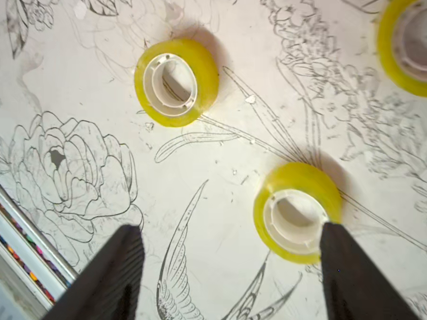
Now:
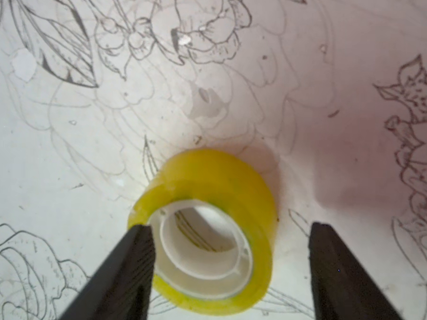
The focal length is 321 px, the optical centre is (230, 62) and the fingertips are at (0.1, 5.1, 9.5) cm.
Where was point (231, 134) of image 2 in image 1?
[187, 26]
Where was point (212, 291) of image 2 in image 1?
[177, 112]
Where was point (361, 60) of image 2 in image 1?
out of view
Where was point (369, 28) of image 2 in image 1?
out of view
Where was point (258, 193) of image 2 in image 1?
[203, 54]
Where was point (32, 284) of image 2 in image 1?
[88, 159]
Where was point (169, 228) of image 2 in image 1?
[157, 81]
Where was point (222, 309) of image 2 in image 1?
[182, 122]
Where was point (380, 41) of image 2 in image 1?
out of view
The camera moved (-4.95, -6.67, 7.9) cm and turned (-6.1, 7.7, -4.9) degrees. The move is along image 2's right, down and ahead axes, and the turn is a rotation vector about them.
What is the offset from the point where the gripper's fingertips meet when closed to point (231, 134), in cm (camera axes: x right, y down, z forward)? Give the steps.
Match in image 1: (187, 26)
Lens distortion: small
Without the rotation = (187, 26) rotated by (6.1, -7.7, 4.9) degrees = (146, -16)
Parallax in y = -16 - 134 = -150 px
Pixels from centre = -16 - 62 = -78 px
Depth = (focal length × move down - pixels from centre × move ahead) / parallax = (321 × (-6.67) - (-78) × 7.9) / (-150) = (-2141.07 - (-616.2)) / (-150) = -1524.87 / (-150) = 10.2 cm
Right of the camera ≈ 0.0 cm
Down from the camera ≈ 2.1 cm
Offset = (right, down, depth) - fingertips = (0.0, 2.1, 10.2) - (0.1, 5.1, 9.5) = (-0.1, -3.0, 0.7) cm
Would closing now pinch that exact spot? no
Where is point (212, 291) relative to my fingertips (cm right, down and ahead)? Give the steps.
Match in image 1: (177, 112)
Lens distortion: small
Without the rotation = (177, 112) rotated by (6.1, -7.7, 4.9) degrees = (129, 72)
Parallax in y = 72 - 291 = -219 px
Pixels from centre = 72 - 62 = 10 px
Depth = (focal length × move down - pixels from centre × move ahead) / parallax = (321 × (-6.67) - 10 × 7.9) / (-219) = (-2141.07 - 79) / (-219) = -2220.07 / (-219) = 10.1 cm
Right of the camera ≈ -0.6 cm
Down from the camera ≈ 6.7 cm
Offset = (right, down, depth) - fingertips = (-0.6, 6.7, 10.1) - (0.1, 5.1, 9.5) = (-0.7, 1.6, 0.6) cm
Would closing now pinch that exact spot? maybe
